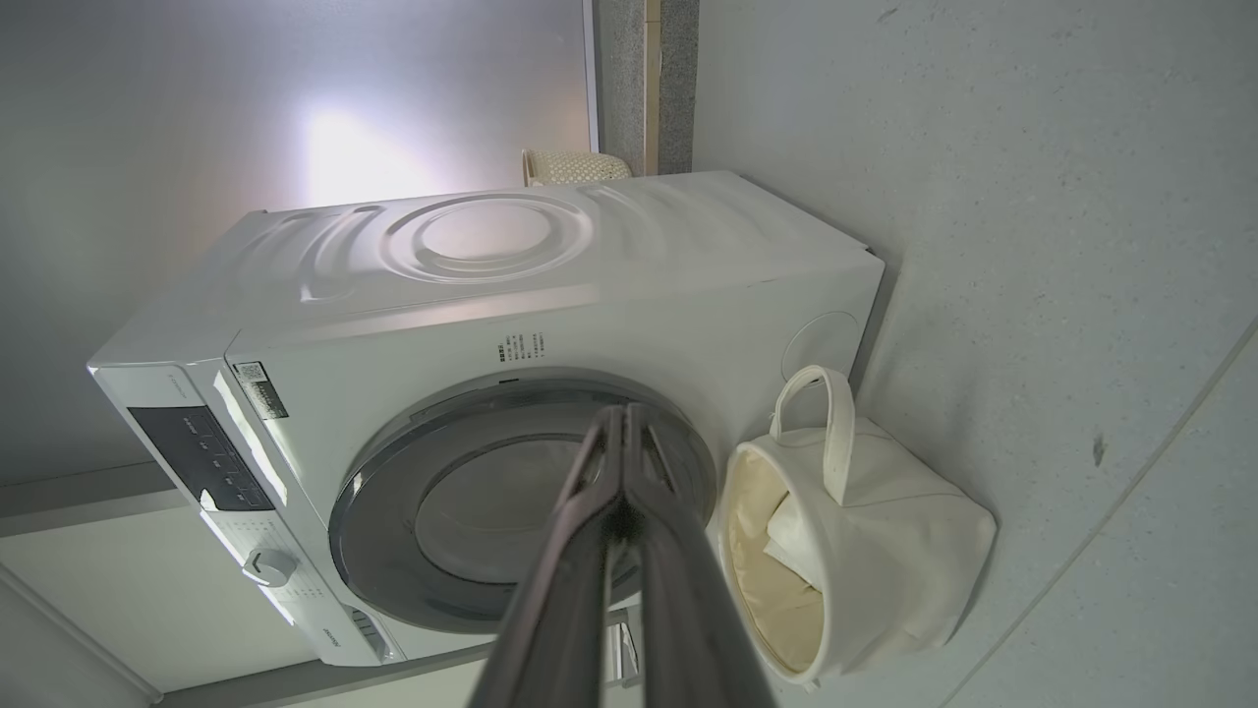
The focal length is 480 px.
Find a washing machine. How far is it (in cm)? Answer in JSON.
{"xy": [360, 380], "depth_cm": 46.6}
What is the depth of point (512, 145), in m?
1.28
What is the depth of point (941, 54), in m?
0.48
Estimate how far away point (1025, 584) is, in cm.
46.5
